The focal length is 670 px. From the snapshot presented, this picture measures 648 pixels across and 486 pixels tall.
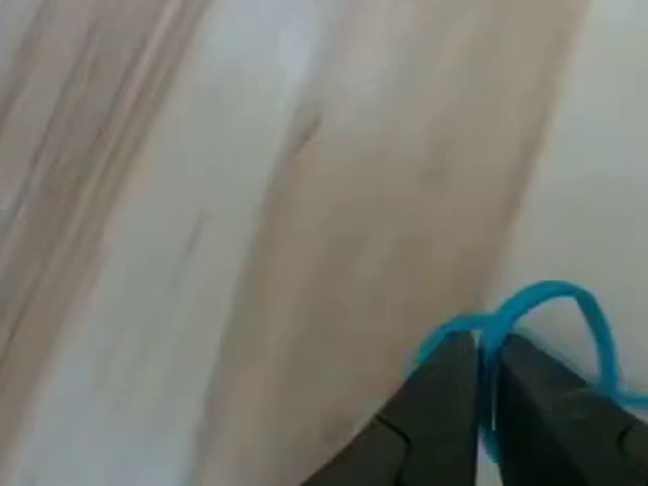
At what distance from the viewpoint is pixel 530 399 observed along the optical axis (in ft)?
0.252

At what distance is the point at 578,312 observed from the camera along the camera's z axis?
0.123 m

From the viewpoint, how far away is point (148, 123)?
0.107 metres

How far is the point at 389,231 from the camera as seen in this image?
0.115m

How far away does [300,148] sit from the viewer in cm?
11.1

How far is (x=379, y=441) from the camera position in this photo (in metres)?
0.069

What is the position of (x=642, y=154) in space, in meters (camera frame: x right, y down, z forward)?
(0.061, -0.017, 0.121)

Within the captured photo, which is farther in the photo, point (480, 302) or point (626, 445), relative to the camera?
point (480, 302)

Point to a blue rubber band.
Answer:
(555, 314)

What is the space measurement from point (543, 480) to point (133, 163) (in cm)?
7.4

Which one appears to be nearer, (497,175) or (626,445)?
(626,445)

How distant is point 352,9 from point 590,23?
44 mm

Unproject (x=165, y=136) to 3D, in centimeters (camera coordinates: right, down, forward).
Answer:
(-2.4, -1.6, 10.8)

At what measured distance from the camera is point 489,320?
0.120 meters

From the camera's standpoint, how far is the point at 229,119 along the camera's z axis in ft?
0.356

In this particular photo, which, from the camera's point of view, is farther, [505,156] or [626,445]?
[505,156]

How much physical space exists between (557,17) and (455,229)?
0.042m
